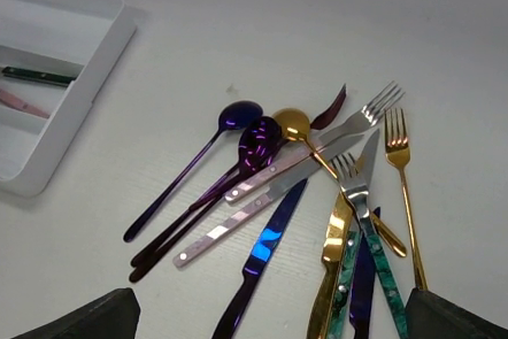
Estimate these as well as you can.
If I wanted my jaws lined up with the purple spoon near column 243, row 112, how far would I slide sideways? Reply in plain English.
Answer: The lateral offset of the purple spoon near column 243, row 112 from the gripper fingertips is 30 millimetres left.
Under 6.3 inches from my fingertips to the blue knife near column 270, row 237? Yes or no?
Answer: No
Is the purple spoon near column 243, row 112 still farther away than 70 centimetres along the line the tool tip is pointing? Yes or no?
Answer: No
